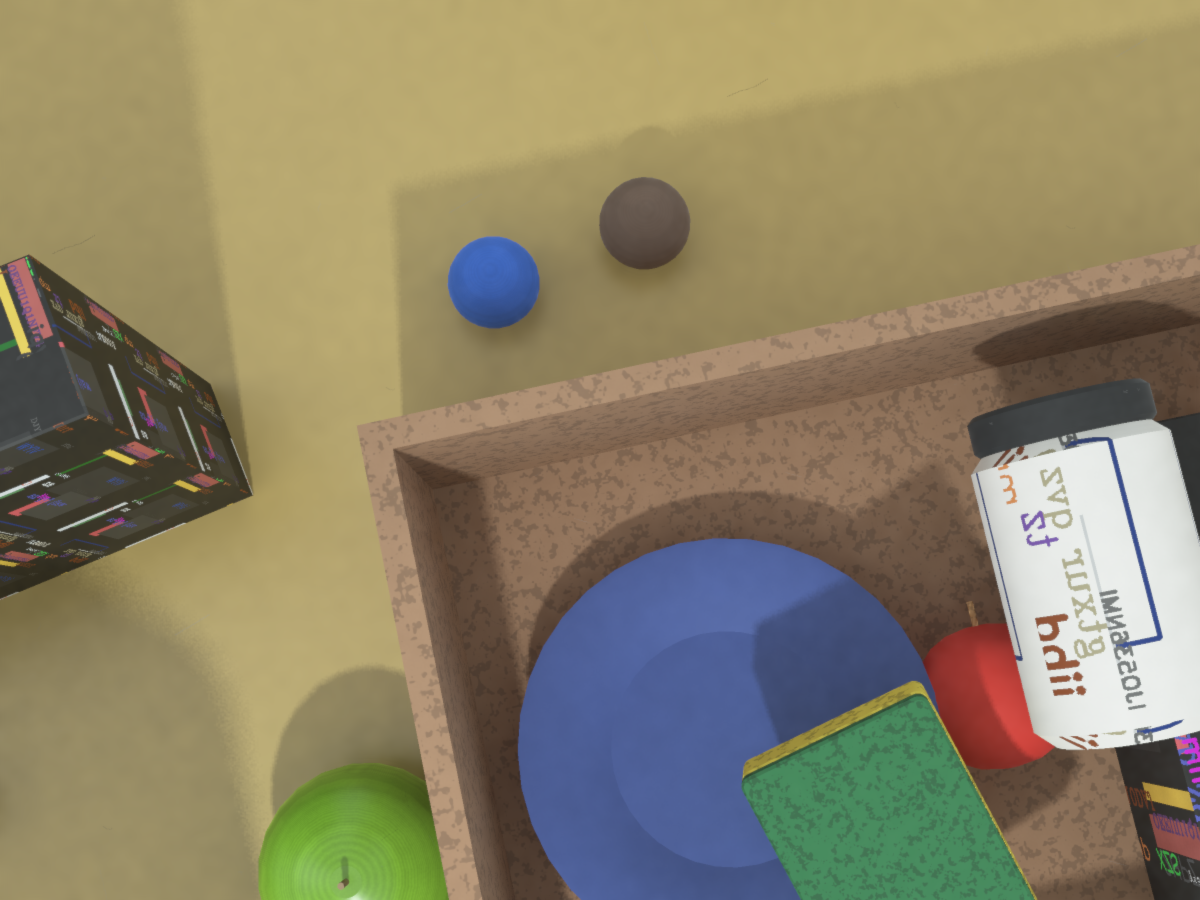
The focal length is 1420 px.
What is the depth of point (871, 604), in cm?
57.4
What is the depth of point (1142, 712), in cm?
47.4
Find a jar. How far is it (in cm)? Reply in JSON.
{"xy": [1094, 563], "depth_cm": 48.0}
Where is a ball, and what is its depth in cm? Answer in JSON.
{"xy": [644, 223], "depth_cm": 59.9}
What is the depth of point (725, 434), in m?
0.621
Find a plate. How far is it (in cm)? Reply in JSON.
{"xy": [691, 713], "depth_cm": 57.5}
